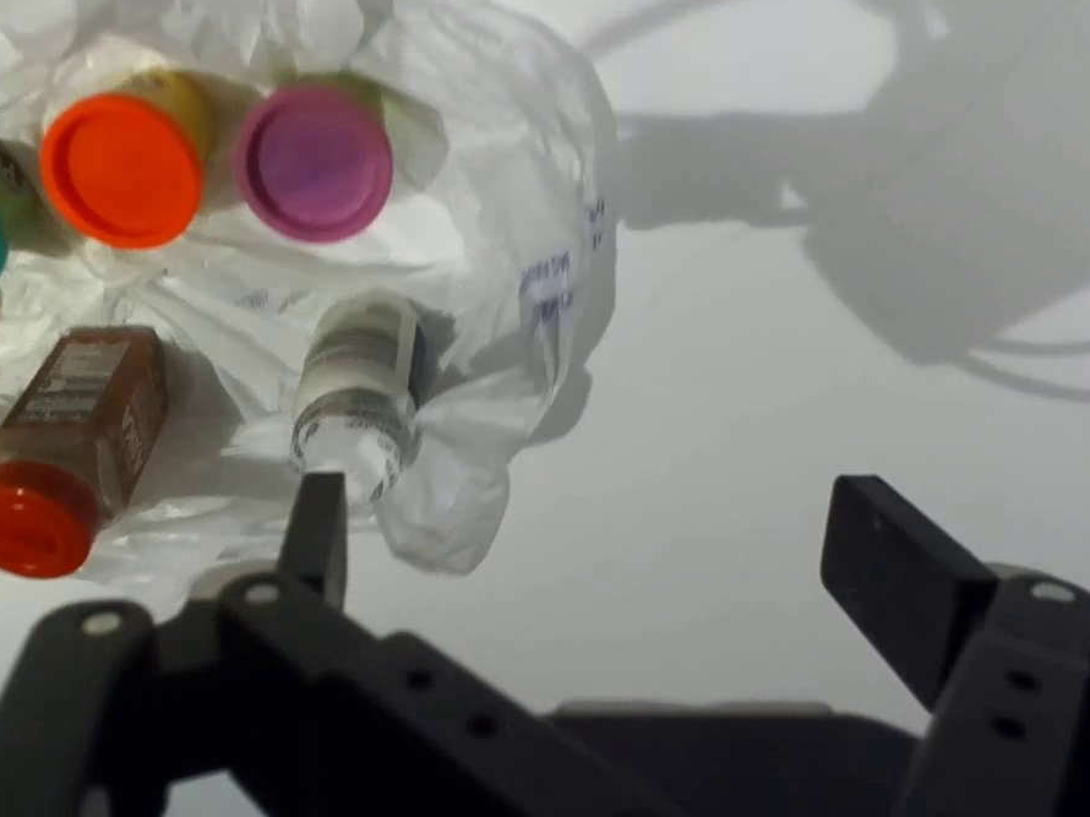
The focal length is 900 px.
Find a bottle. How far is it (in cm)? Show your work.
Position in the image: (87, 417)
Opposite edges: (6, 416), (138, 477)
Size in the image = sqrt((138 - 6)^2 + (477 - 416)^2) = 145 px
Physical size ≈ 5.3 cm
Distance = focal length * physical size / size in the image = 900 * 5.3 / 145 = 32.9 cm
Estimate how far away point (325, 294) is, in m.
0.363
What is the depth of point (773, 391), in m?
0.388
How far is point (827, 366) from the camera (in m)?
0.379
